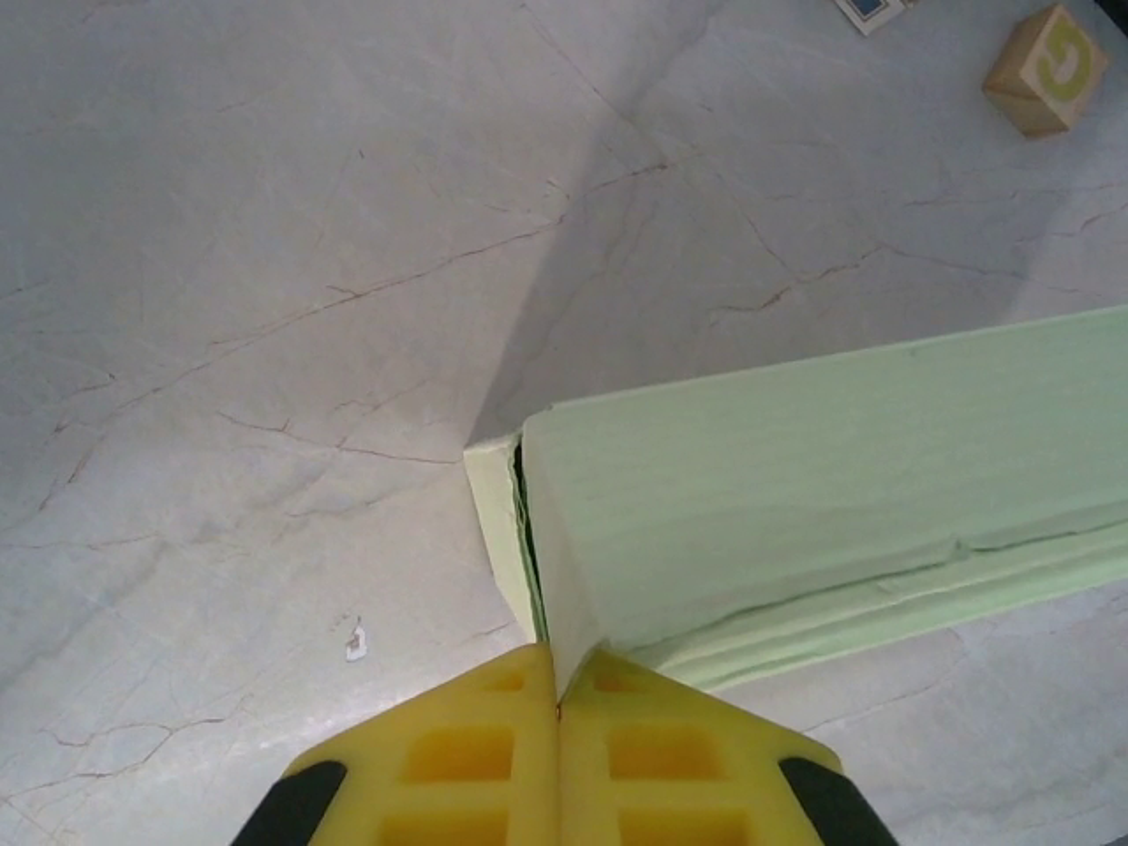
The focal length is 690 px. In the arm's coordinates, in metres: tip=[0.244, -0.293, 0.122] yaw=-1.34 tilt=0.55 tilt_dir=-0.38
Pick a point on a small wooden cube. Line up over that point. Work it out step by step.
Small wooden cube: at (1044, 78)
Where the gripper would land: (433, 549)
Error right in the image ~ 0.198 m
Error up in the image ~ 0.147 m
Image right, in the arm's axes = (cos(yaw), sin(yaw)) = (cos(-1.34), sin(-1.34)) = (0.229, -0.973)
Image up, in the arm's axes = (-sin(yaw), cos(yaw)) = (0.973, 0.229)
Move = error right * image right + error up * image up = 0.198 * (0.229, -0.973) + 0.147 * (0.973, 0.229) = (0.188, -0.159) m
Goal = tip + move = (0.244, -0.293) + (0.188, -0.159) = (0.432, -0.452) m
Length of the move = sqrt(0.188**2 + (-0.159)**2) = 0.246 m
Lined up before the move (within 0.02 m)? 0.246 >= 0.02, so no
